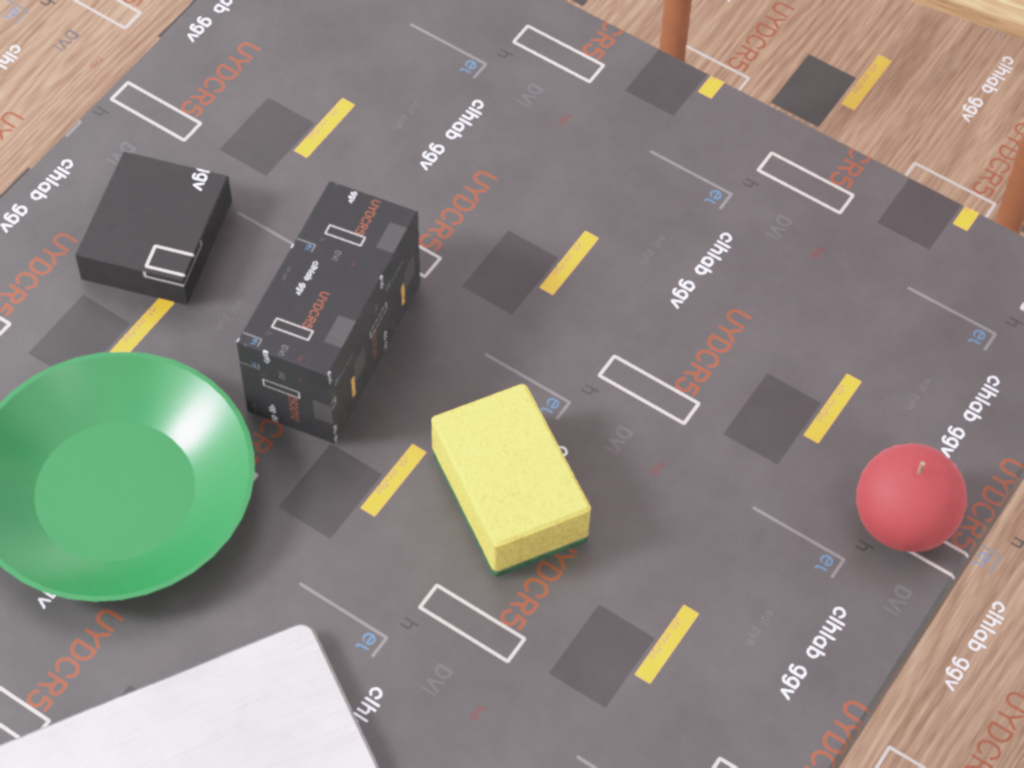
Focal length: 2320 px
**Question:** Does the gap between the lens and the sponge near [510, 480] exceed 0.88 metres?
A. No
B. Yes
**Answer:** B

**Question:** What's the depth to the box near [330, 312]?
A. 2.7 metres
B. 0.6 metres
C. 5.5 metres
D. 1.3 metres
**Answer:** D

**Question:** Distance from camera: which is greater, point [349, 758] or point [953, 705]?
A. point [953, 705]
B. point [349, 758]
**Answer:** A

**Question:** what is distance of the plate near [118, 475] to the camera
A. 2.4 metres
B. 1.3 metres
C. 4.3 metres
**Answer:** B

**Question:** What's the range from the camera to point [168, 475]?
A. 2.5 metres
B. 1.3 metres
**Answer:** B

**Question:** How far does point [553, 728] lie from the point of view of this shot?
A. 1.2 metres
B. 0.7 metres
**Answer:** A

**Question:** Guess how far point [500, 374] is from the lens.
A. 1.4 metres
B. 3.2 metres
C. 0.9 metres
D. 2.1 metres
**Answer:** A

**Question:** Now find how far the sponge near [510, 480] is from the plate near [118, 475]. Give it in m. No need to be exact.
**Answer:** 0.2 metres

